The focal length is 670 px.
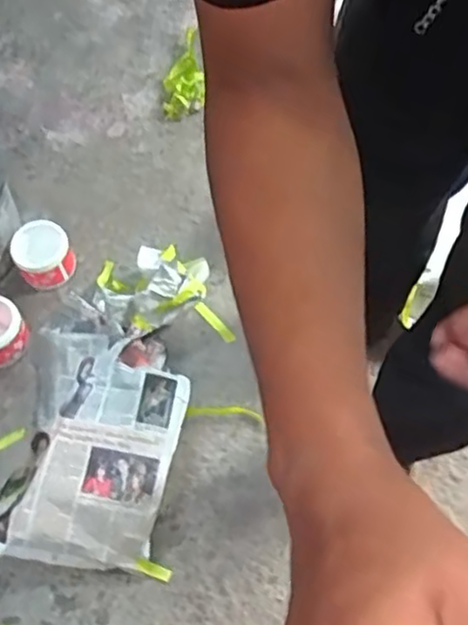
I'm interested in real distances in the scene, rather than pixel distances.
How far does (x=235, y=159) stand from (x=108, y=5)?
155.6 cm

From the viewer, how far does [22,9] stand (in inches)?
65.58

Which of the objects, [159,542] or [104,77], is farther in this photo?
[104,77]

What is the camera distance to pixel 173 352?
4.018 feet

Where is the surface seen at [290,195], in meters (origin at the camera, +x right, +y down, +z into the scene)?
(0.028, -0.059, 0.345)

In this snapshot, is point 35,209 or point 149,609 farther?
point 35,209

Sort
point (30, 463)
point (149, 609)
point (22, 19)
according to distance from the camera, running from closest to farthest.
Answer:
point (149, 609) → point (30, 463) → point (22, 19)

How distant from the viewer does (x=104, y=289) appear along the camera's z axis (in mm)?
1250

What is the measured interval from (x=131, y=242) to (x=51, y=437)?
45.4 cm

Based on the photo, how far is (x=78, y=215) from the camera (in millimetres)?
1384

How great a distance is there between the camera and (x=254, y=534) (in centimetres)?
107.0

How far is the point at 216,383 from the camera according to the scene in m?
1.19

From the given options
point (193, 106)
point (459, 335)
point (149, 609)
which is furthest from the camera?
point (193, 106)

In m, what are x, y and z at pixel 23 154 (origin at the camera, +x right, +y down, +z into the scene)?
(-0.464, -0.347, 1.477)

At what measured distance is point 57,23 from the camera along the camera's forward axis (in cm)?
166.6

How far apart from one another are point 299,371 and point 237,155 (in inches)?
5.11

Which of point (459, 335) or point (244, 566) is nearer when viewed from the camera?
point (459, 335)

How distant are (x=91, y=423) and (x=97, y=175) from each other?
0.59m

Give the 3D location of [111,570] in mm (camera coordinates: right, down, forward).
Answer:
(-193, 407, 1037)

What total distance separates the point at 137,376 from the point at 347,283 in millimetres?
786

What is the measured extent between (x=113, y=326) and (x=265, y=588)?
1.621 feet

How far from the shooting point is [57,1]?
5.583 feet

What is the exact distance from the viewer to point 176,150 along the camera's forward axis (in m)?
1.46
